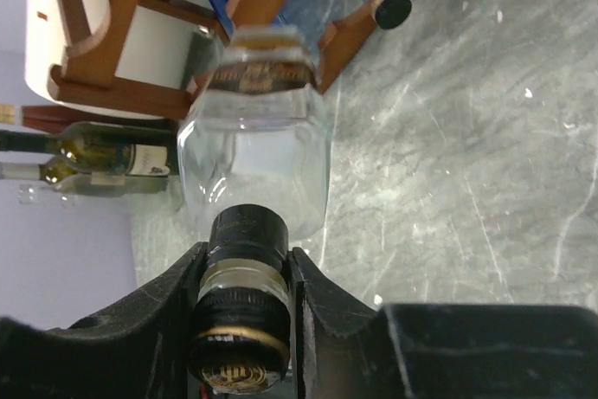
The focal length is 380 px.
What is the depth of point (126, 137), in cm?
56.6
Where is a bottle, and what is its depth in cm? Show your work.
Location: (108, 149)
Edges: (84, 173), (88, 122)
Span in the image = √((88 − 84)² + (173 − 122)²) = 51 px
Real span ≈ 7.4 cm
Distance = focal length × real span ÷ span in the image = 380 × 7.4 ÷ 51 = 55.1 cm
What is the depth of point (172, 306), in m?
0.09
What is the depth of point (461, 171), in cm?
30.9
